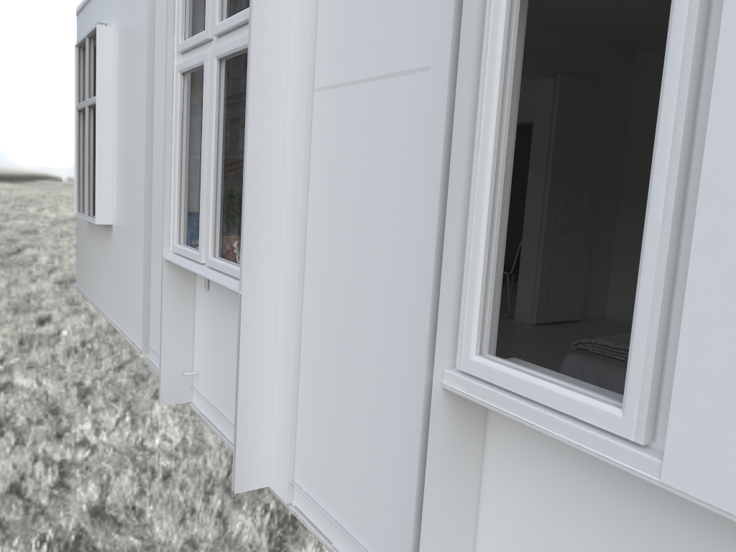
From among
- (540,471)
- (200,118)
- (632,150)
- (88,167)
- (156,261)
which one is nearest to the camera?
(540,471)

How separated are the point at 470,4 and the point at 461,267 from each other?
56 cm

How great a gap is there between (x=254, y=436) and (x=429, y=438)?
1.23 meters

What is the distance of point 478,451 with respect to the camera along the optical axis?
154cm

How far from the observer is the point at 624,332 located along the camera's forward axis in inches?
240

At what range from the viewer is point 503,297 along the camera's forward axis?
771 centimetres

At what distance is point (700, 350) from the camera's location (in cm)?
94

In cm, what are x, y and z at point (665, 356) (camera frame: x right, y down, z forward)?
(48, 13, 102)

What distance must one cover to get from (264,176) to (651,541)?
1.72 metres

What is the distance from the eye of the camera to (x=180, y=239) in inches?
126

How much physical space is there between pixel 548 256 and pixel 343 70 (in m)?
4.41

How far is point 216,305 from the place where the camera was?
311 centimetres

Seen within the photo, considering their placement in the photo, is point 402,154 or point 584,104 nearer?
point 402,154

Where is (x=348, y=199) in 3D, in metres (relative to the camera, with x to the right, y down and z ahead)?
(-0.06, -0.24, 2.05)

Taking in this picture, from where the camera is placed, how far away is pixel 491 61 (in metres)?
1.31

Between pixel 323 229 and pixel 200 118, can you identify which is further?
pixel 200 118

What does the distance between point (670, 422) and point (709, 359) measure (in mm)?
119

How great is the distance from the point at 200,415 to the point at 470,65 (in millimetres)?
2515

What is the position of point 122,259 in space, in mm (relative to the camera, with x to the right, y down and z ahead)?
(-1867, -106, 4847)

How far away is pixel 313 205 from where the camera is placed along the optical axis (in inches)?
88.7

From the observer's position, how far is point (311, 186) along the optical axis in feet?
7.43

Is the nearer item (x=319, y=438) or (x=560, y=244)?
(x=319, y=438)

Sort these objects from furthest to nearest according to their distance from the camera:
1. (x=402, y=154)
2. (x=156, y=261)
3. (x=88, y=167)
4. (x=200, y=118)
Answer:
(x=88, y=167) > (x=156, y=261) > (x=200, y=118) > (x=402, y=154)
